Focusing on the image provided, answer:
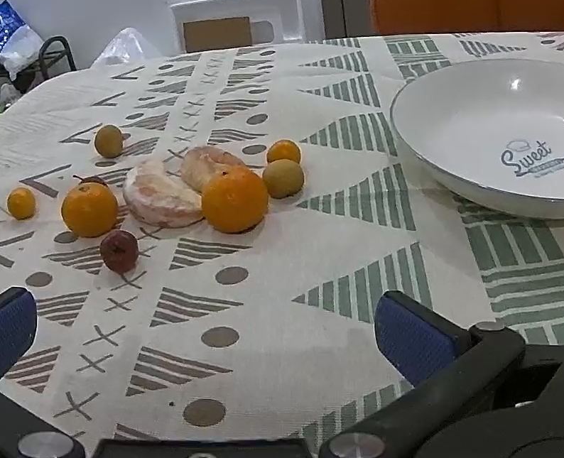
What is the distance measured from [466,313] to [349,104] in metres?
0.25

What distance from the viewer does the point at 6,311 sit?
10.9cm

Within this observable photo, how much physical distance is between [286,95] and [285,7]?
1.39 meters

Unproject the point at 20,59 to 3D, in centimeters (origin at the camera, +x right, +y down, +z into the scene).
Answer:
(-96.1, -62.0, 171.9)

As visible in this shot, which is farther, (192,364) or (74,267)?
(74,267)

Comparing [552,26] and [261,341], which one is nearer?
[261,341]

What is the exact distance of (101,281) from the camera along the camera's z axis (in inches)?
12.21

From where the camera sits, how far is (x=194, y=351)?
25.7cm

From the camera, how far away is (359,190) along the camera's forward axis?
35.2cm

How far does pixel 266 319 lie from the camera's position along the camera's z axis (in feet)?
0.89

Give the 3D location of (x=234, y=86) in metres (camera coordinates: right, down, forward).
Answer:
(-0.047, -0.144, 0.525)

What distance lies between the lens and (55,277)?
1.029 feet

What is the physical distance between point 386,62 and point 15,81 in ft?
5.95

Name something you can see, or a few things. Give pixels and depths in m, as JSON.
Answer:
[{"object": "dark red fruit", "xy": [118, 250], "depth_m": 0.308}, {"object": "empty white bowl", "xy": [423, 117], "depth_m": 0.378}]

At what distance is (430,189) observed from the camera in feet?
1.11

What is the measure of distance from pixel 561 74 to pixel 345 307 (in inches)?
11.09

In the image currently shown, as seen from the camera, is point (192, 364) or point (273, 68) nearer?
point (192, 364)

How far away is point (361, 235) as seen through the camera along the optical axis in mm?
316
